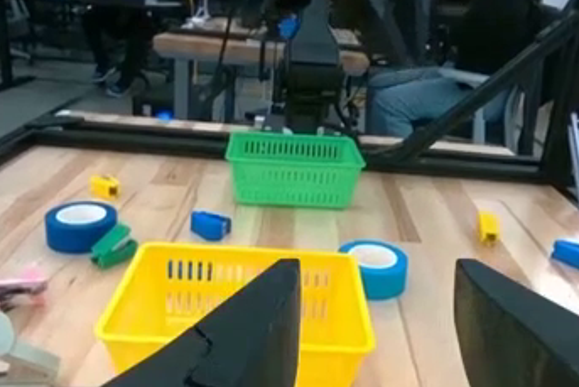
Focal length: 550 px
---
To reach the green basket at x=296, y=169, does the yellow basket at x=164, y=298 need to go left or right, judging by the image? right
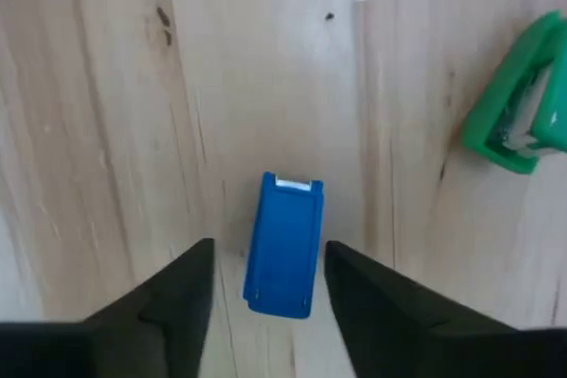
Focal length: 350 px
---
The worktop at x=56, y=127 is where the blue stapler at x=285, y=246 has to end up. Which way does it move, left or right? left
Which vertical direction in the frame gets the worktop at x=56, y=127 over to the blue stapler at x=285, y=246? down
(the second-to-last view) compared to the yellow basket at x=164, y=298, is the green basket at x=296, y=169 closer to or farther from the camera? farther
